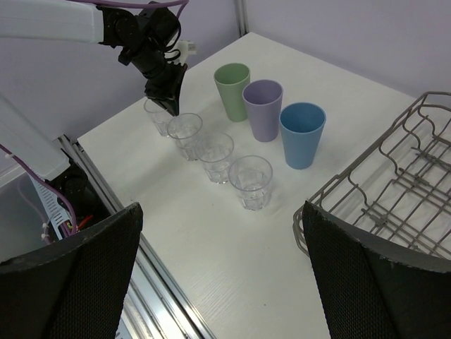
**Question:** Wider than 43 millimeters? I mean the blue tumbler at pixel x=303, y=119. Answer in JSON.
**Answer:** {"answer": true}

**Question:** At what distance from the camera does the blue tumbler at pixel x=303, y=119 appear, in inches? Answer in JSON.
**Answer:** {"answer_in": 22.5}

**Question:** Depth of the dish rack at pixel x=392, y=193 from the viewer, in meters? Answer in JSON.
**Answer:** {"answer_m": 0.533}

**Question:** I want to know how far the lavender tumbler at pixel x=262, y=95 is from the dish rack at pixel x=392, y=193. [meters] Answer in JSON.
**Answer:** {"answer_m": 0.340}

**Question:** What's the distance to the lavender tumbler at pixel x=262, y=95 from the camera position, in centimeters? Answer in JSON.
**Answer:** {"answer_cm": 63.6}

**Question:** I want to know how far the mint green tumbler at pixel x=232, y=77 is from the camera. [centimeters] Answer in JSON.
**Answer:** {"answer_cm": 69.3}

